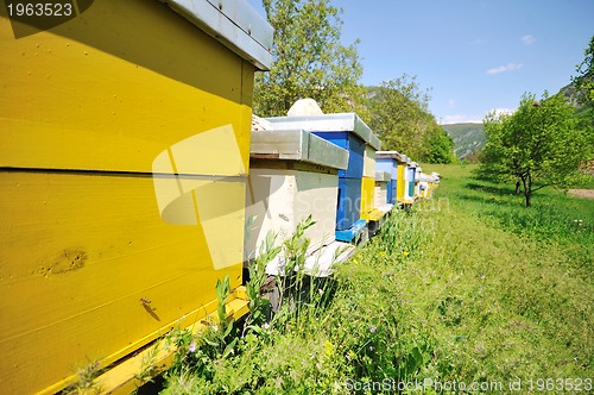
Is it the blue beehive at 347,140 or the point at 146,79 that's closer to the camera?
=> the point at 146,79
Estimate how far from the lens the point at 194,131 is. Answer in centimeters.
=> ~86.8 centimeters
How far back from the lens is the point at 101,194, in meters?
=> ~0.724 meters
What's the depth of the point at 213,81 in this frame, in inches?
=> ~35.6 inches
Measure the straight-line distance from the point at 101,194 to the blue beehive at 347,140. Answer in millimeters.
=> ~1096 millimeters
